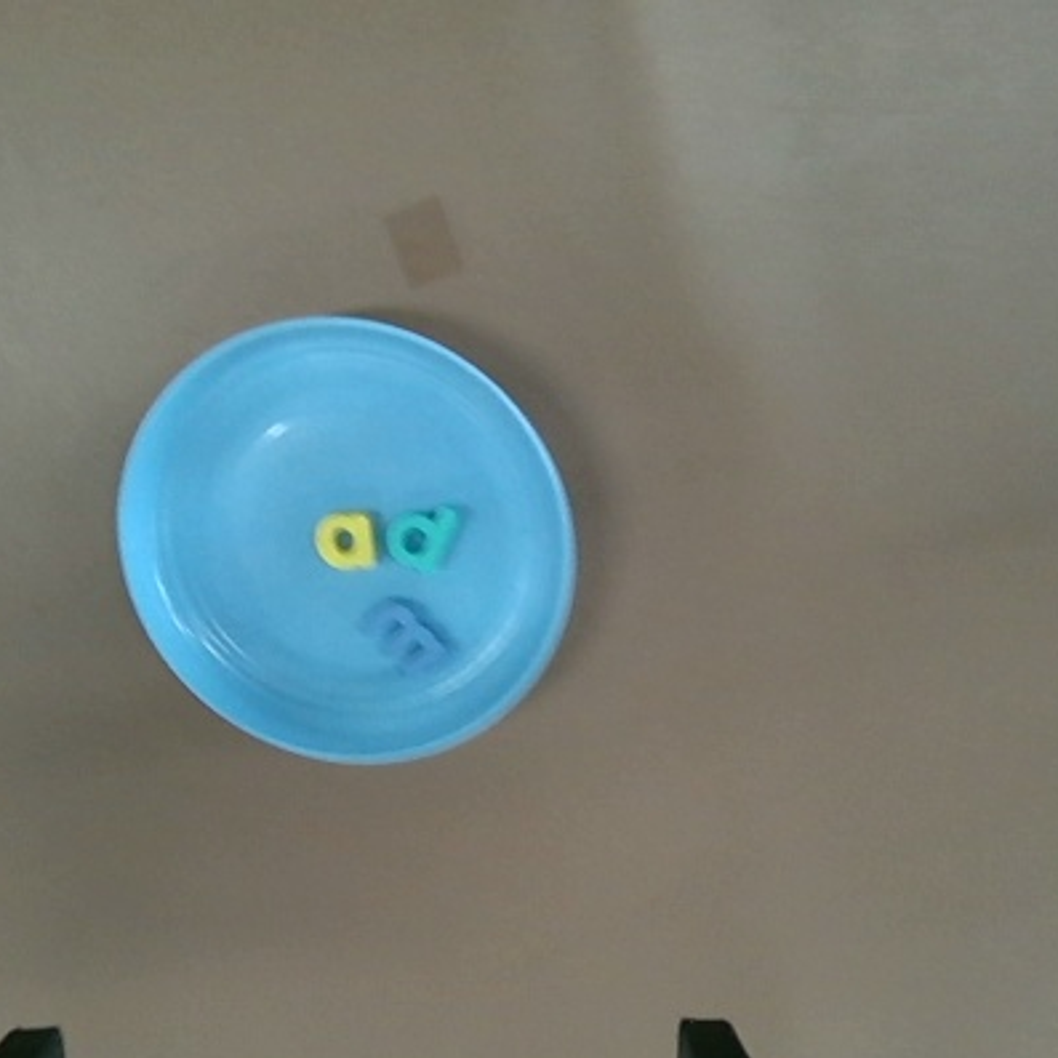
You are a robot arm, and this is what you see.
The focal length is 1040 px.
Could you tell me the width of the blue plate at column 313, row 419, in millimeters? Roughly 199 millimetres
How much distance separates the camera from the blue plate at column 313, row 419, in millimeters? Roughly 441 millimetres
